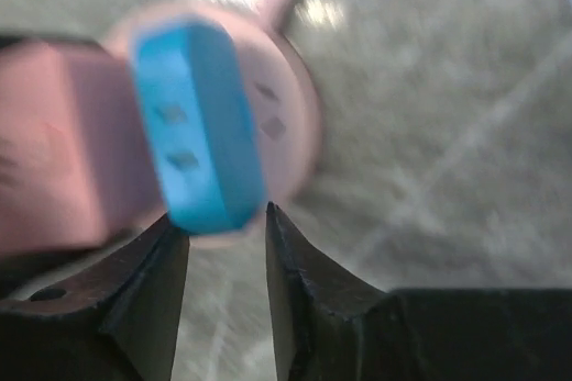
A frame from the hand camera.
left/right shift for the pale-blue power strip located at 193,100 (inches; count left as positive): 0.3
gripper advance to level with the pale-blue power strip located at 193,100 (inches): 0.2
